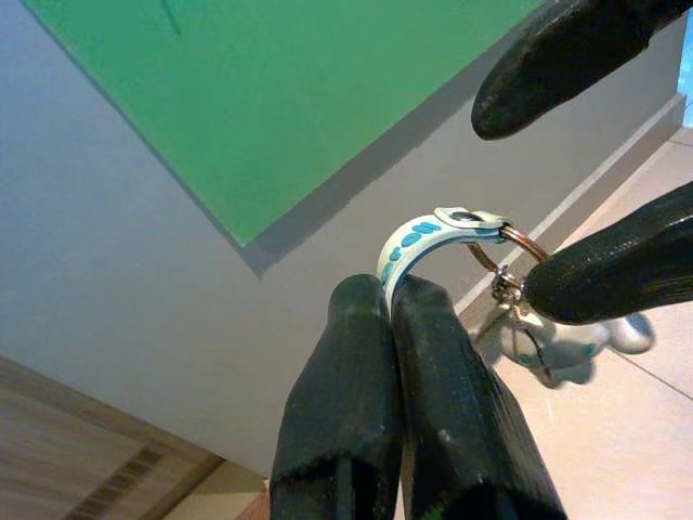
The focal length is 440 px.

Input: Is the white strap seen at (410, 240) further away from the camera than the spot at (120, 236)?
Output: no
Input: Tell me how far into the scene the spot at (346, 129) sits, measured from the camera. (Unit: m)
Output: I'd estimate 0.558 meters.
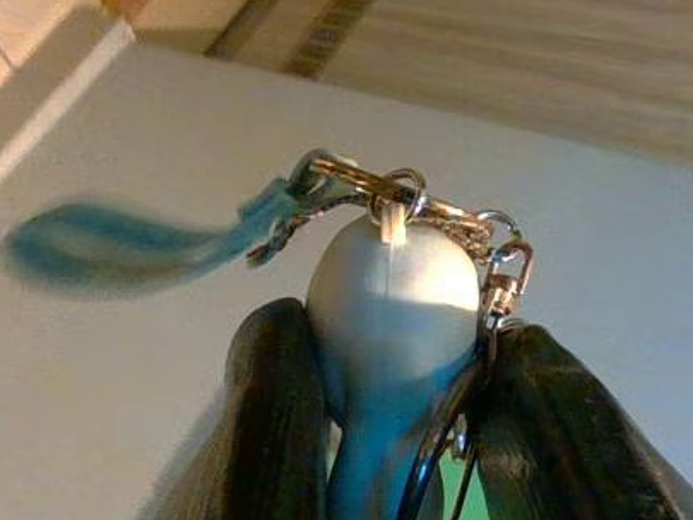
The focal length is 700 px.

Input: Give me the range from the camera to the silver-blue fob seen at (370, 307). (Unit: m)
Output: Close to 0.083 meters.
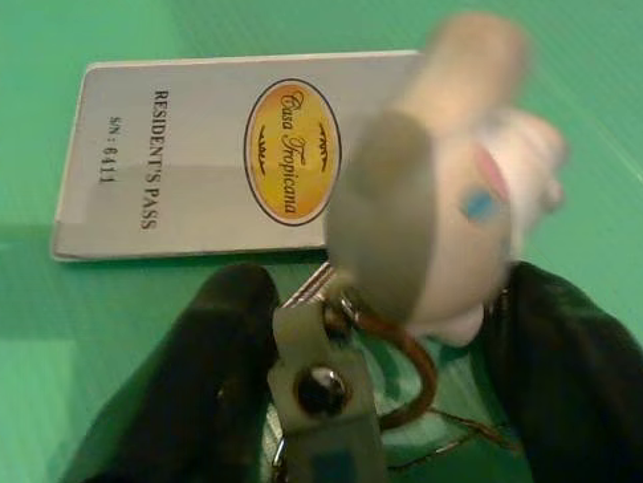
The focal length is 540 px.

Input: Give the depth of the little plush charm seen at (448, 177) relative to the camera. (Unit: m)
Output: 0.070 meters, roughly.
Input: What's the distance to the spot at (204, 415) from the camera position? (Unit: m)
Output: The depth is 0.067 meters.
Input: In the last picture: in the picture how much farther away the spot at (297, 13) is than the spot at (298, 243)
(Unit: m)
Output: The spot at (297, 13) is farther by 0.034 meters.
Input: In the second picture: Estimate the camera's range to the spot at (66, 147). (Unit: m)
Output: I'd say 0.789 meters.
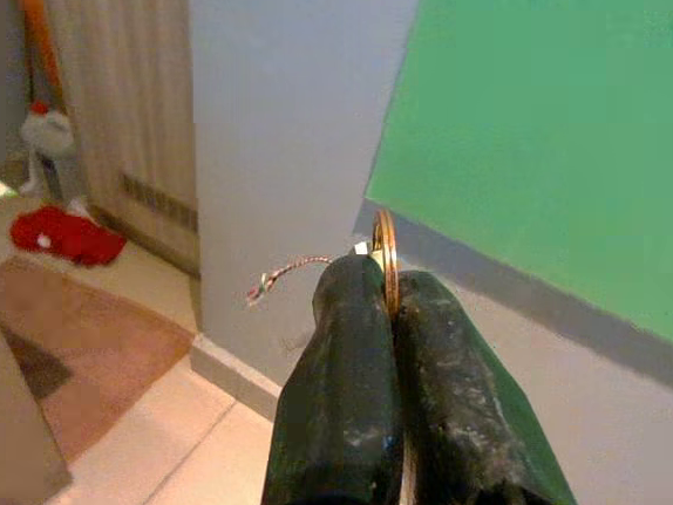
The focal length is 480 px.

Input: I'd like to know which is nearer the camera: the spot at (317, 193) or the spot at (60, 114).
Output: The spot at (317, 193) is closest.
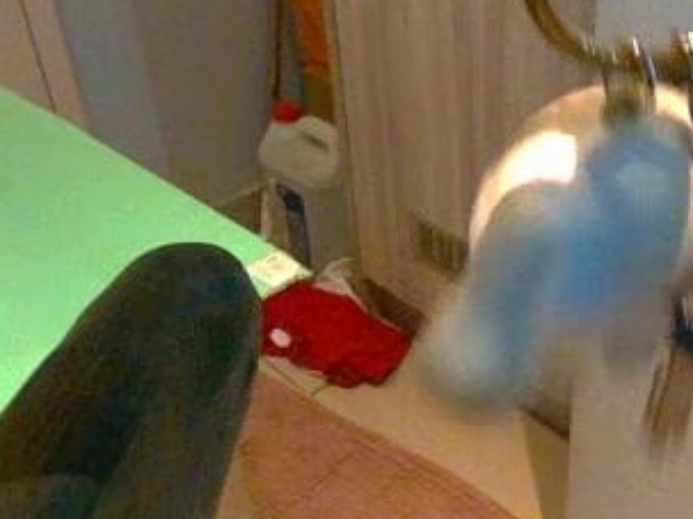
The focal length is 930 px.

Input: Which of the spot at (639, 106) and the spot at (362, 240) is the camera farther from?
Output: Looks like the spot at (362, 240).
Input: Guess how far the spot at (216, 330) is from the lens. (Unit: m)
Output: About 0.090 meters.
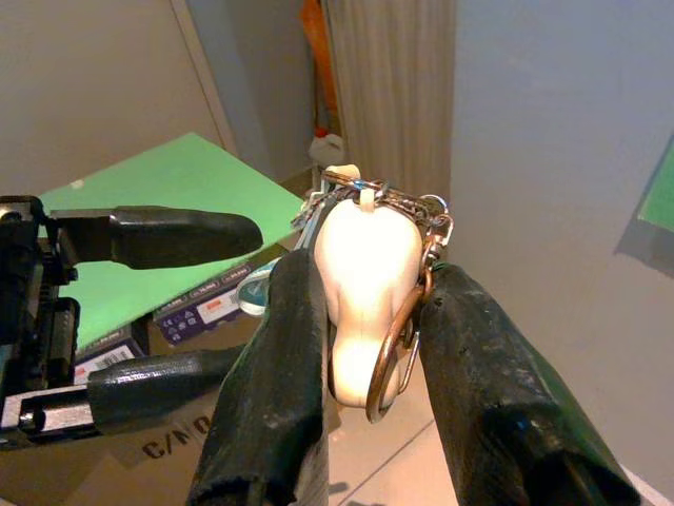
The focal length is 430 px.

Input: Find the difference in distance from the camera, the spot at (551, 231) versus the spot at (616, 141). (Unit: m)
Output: Estimated 0.126 meters.
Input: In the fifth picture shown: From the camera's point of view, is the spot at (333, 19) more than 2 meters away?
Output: no
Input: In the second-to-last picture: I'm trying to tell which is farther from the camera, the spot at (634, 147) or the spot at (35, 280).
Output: It would be the spot at (35, 280).
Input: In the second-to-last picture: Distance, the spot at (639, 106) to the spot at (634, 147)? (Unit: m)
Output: 0.008 meters
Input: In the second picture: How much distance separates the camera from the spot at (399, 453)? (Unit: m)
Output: The spot at (399, 453) sits about 0.084 meters away.
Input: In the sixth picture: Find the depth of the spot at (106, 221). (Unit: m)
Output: 0.163 meters or so.
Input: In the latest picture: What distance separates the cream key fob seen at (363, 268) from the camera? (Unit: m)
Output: I'd estimate 0.085 meters.
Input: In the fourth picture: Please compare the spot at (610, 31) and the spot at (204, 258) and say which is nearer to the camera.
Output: The spot at (610, 31), I think.
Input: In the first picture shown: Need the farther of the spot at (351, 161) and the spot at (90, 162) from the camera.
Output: I think the spot at (351, 161).
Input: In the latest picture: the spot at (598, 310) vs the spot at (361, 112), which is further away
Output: The spot at (361, 112) is deeper.
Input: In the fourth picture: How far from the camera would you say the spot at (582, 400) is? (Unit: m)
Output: Its depth is about 0.527 meters.
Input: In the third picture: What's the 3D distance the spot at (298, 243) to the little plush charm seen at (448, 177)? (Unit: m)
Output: Looks like 0.045 meters.
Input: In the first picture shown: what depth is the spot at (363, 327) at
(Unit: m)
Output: Close to 0.073 meters.
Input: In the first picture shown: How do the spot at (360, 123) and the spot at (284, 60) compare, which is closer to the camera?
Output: The spot at (284, 60) is nearer.
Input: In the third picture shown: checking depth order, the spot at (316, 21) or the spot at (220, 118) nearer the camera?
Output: The spot at (220, 118), by the look of it.
